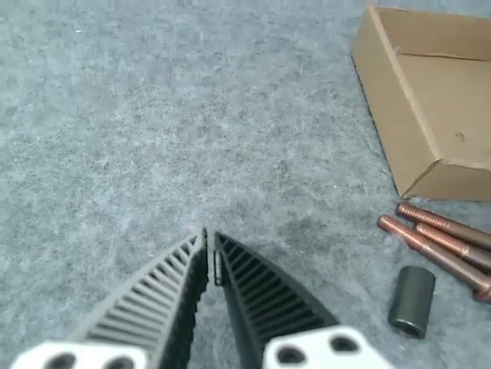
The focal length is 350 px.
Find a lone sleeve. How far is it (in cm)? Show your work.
Position in the image: (411, 300)
Edge pixels: (405, 332), (418, 267)
Size in pixels = √((418 - 405)² + (332 - 267)²) = 66 px
Physical size ≈ 3.4 cm
Distance = focal length × physical size / size in pixels = 350 × 3.4 / 66 = 18.0 cm
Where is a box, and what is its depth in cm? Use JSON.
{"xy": [399, 108], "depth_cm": 22.6}
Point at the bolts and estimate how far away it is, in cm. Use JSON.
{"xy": [437, 237], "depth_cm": 20.4}
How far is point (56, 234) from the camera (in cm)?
18.1
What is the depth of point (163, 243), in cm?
18.8
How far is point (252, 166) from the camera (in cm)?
21.8
